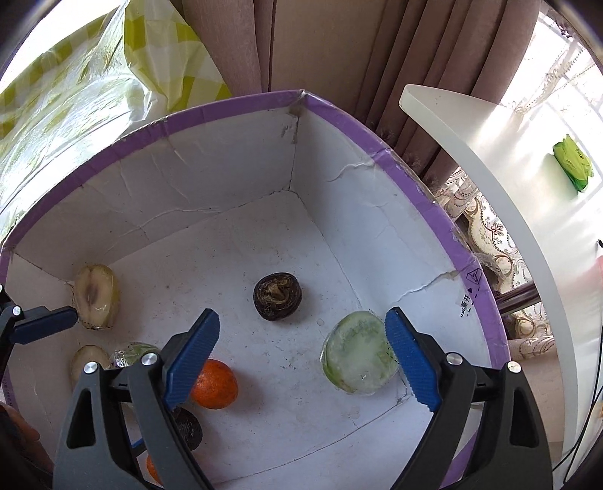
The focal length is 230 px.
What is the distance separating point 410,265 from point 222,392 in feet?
0.50

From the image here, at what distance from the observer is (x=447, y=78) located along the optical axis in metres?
0.32

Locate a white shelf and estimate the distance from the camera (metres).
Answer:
(490, 158), 0.126 metres

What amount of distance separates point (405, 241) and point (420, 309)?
1.92 inches

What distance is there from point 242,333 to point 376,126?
66.9 cm

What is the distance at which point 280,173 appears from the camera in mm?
213

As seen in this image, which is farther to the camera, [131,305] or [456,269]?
[131,305]

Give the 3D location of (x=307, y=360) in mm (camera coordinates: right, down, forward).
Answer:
(3, 90, 174)

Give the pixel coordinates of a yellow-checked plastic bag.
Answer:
[75,87]

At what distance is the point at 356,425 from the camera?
15.1cm

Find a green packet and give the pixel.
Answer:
(573, 162)

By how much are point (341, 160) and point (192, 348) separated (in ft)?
0.48

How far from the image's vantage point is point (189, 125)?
0.13 metres

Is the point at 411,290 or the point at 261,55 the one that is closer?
the point at 411,290

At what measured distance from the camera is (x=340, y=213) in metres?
0.19

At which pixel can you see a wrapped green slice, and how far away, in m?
(358, 352), 0.147 m

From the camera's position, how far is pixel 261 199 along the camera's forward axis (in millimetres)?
233

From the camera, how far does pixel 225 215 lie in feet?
0.72

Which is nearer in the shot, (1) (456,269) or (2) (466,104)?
(1) (456,269)

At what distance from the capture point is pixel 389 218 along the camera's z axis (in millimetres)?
142

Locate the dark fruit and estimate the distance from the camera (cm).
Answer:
[277, 296], 17.2 cm

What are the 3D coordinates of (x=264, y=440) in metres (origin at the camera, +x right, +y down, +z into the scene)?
(-0.032, 0.155, 0.140)
